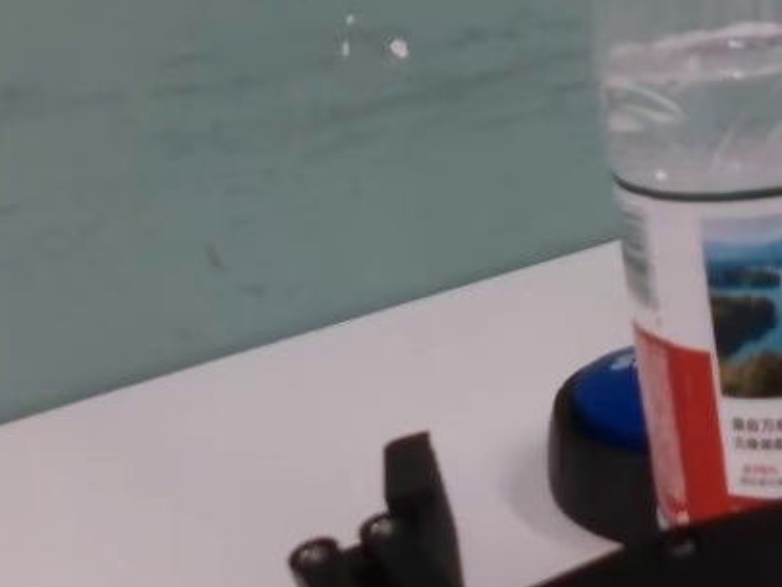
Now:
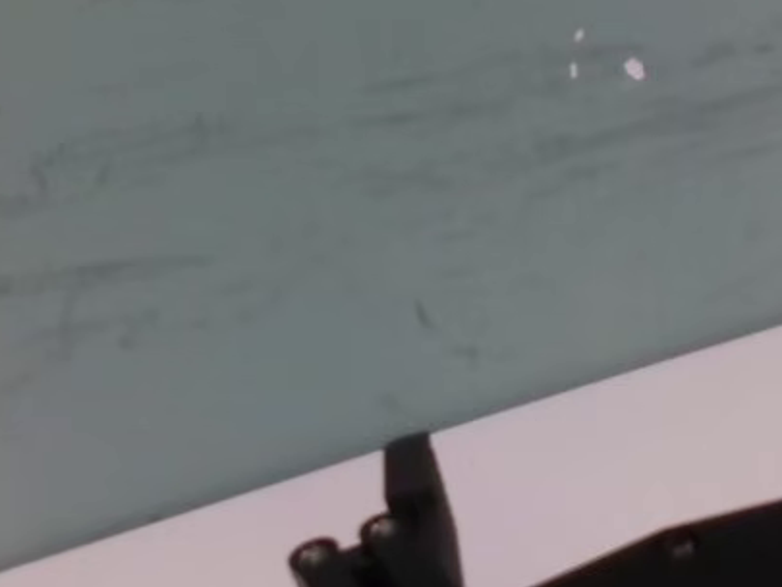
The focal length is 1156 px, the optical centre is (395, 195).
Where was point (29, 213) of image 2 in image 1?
out of view
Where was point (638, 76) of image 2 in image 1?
[402, 54]
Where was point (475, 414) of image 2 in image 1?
[261, 342]
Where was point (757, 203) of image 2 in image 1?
[506, 165]
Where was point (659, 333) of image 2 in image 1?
[422, 274]
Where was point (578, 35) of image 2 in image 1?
[349, 19]
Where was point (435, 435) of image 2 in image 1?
[224, 359]
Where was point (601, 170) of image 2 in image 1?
[370, 135]
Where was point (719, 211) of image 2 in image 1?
[473, 171]
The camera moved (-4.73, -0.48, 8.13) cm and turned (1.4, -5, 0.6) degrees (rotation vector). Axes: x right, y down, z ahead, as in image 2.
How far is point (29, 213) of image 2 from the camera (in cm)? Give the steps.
Same point in image 1: out of view, so can't triangulate
Estimated depth ≈ 40.5 cm
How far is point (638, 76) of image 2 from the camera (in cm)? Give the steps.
Same point in image 1: (402, 54)
Lens distortion: small
With the camera's turn undone = (402, 54) rotated by (-1.4, 5, -0.6) degrees = (502, 81)
Parallax in x = 502 - 638 = -136 px
Pixels from centre = 502 - 395 = 107 px
Depth = (focal length × move right - pixels from centre × move ahead) / parallax = (1156 × (-4.73) - 107 × 8.13) / (-136) = (-5467.88 - 869.91) / (-136) = -6337.79 / (-136) = 46.6 cm
